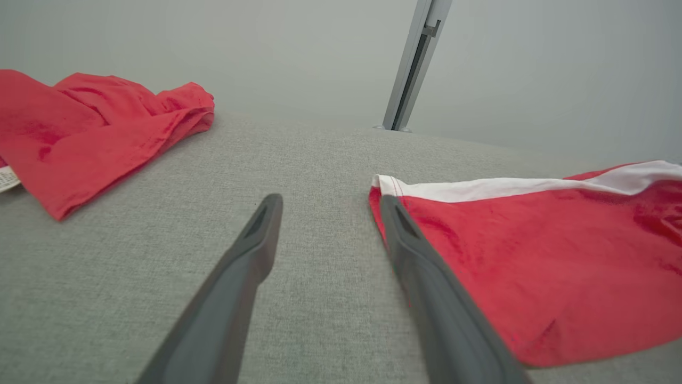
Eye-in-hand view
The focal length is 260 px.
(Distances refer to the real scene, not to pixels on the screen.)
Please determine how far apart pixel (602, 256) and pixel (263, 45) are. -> They're about 649 millimetres apart.
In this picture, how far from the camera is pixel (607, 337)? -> Estimated at 170 millimetres.
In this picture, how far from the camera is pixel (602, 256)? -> I'd say 224 millimetres.
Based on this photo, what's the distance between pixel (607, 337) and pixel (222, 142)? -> Roughly 374 millimetres in a straight line.
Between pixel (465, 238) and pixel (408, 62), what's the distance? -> Around 515 millimetres, point to point.
